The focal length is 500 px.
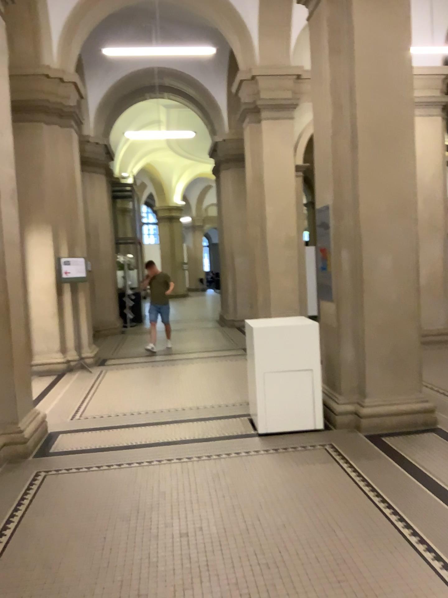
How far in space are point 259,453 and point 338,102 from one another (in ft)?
10.4

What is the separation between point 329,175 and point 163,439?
292 cm

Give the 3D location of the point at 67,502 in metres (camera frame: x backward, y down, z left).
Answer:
(-3.39, 1.38, 1.06)

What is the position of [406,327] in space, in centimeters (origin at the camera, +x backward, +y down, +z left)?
(-457, 27, -165)

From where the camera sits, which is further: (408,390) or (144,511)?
(408,390)

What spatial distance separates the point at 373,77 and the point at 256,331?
2483mm

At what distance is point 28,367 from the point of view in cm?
465

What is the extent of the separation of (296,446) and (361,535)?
1.43 meters

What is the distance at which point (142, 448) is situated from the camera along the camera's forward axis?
4.32 metres

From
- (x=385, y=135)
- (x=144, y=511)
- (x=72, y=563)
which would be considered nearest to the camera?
(x=72, y=563)

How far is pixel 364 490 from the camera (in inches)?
132

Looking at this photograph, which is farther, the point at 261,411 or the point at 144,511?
the point at 261,411

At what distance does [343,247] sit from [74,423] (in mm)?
2988

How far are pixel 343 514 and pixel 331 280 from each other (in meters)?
2.27

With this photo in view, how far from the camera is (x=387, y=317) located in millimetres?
4527

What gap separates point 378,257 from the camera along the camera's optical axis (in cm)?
449

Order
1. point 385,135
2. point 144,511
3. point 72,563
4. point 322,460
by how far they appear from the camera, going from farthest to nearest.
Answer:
point 385,135, point 322,460, point 144,511, point 72,563

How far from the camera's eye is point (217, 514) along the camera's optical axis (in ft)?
10.3

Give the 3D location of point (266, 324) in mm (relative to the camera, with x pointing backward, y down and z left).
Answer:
(-4523, 247, -371)

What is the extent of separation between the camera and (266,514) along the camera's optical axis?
122 inches

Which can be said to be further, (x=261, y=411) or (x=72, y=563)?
(x=261, y=411)

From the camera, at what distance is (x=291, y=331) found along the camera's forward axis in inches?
177

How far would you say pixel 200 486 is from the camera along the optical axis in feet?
11.6
